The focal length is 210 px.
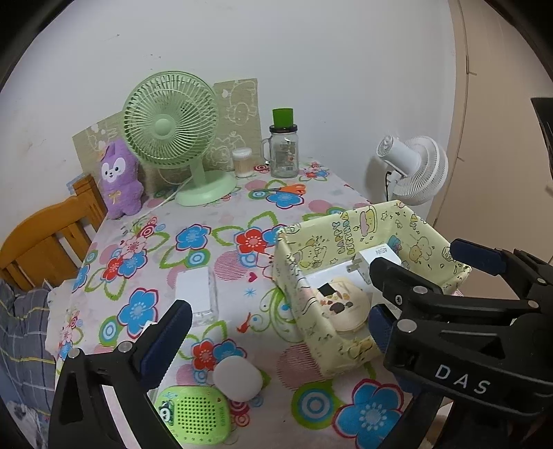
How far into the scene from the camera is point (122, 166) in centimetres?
42.8

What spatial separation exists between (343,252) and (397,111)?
78.7 cm

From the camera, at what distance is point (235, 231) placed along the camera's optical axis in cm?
39.7

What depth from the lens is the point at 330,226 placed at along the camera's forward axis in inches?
9.92

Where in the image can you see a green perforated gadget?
[195,418]

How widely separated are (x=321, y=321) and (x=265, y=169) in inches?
21.59

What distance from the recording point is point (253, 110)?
54.1 centimetres

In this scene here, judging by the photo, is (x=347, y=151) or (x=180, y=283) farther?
(x=347, y=151)

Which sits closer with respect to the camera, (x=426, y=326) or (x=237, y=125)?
(x=426, y=326)

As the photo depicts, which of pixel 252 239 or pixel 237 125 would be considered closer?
pixel 252 239

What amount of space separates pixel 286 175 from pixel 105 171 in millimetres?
515

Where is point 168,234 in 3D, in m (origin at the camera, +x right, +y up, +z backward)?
(-0.232, 0.014, -0.406)

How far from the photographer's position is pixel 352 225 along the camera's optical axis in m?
0.266

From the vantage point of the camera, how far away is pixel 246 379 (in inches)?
7.35

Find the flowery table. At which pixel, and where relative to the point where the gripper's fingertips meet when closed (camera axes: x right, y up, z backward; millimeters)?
(221, 241), offset (-103, 34, -244)

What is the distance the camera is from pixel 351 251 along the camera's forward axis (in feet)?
0.961

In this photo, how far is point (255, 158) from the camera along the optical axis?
63.6 centimetres

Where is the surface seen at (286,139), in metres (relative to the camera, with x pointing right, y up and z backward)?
(0.018, 0.254, -0.490)

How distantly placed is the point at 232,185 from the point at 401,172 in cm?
59.1

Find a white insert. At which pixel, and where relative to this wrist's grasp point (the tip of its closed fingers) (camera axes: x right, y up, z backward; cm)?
[197,293], offset (-10.7, -3.4, -12.9)
